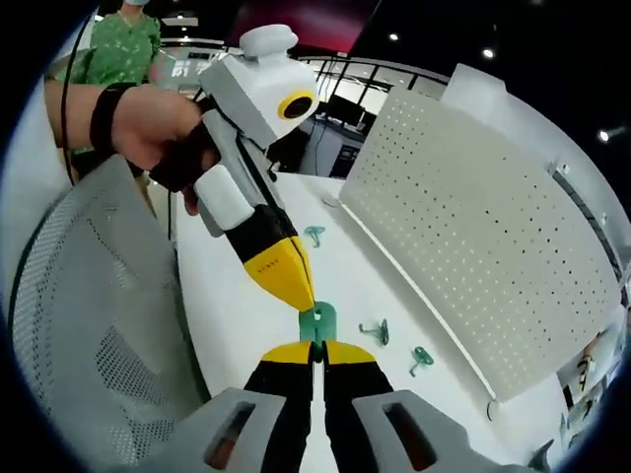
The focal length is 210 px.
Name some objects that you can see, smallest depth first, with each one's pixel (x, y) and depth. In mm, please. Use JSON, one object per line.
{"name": "black computer monitor", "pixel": [345, 110], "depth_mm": 2409}
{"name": "black computer monitor", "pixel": [368, 119], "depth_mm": 3458}

